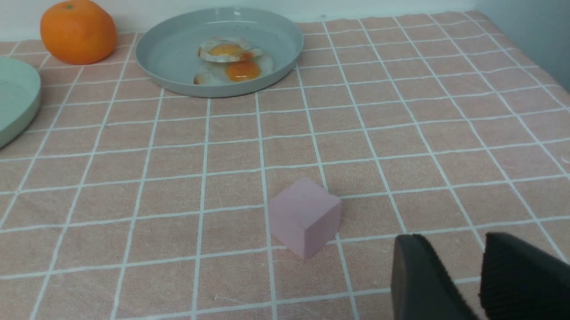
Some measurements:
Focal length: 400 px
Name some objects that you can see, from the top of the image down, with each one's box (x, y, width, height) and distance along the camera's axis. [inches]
- orange fruit: [40, 0, 78, 65], 17.0 in
- gray plate: [136, 7, 168, 91], 18.6 in
- fried egg: [198, 37, 65, 26], 17.2 in
- fried egg: [194, 54, 80, 32], 17.1 in
- light green plate: [0, 57, 41, 91], 16.6 in
- pink cube: [269, 178, 72, 82], 9.9 in

